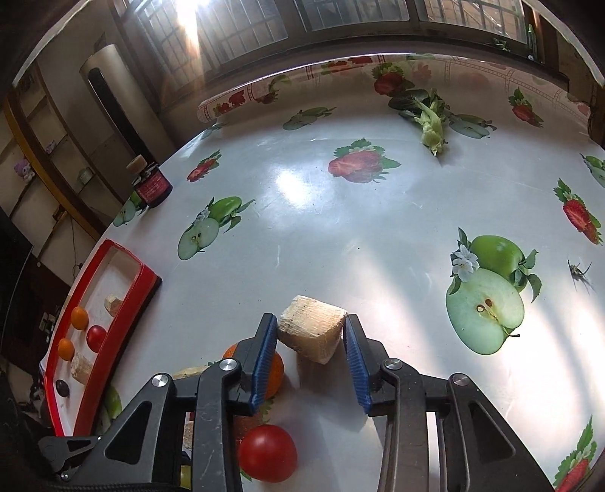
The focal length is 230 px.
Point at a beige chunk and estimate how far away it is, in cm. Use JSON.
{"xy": [312, 325], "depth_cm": 11.7}
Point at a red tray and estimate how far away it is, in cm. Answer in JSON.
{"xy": [114, 270], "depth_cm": 26.2}
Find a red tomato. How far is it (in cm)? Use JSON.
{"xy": [267, 455], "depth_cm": 8.1}
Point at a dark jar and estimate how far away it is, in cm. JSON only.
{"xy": [152, 185], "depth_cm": 30.8}
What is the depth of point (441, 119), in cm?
22.8
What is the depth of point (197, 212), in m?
0.267
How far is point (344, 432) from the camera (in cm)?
10.0
